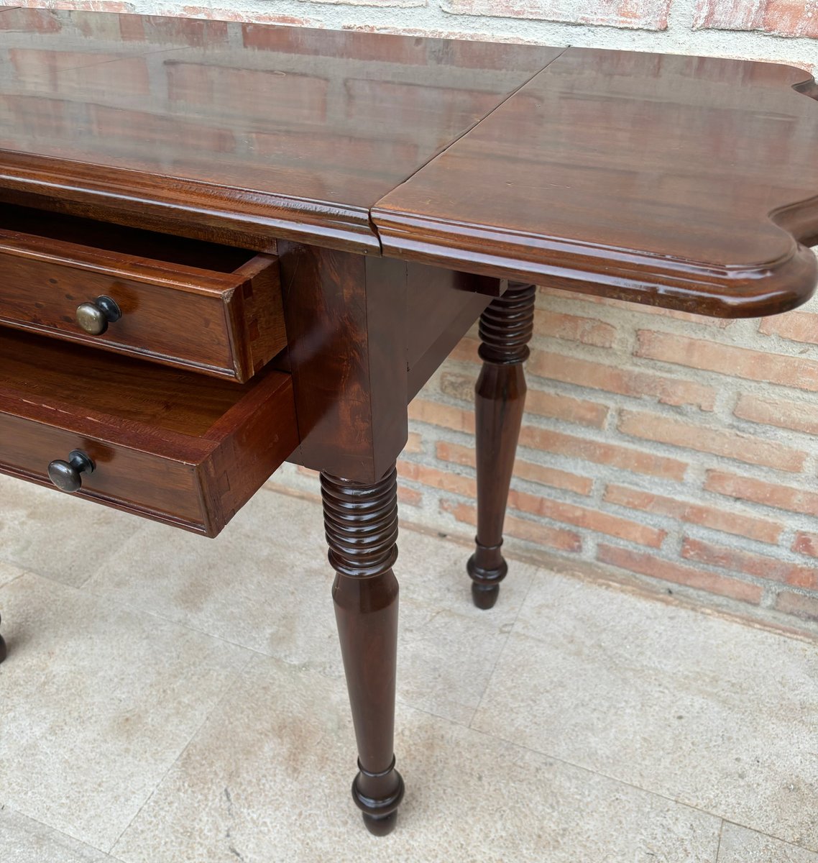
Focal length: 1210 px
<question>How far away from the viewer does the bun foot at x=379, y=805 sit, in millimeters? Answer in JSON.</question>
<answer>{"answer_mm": 1406}</answer>
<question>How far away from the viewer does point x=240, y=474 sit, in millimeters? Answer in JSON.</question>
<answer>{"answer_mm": 1104}</answer>
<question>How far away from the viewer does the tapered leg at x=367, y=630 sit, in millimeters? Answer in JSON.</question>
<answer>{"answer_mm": 1250}</answer>
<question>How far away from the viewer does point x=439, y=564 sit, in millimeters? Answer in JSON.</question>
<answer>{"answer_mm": 1806}</answer>
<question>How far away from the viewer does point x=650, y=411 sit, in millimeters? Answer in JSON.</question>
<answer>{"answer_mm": 1611}</answer>
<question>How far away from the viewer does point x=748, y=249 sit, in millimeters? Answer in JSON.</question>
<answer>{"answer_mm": 950}</answer>
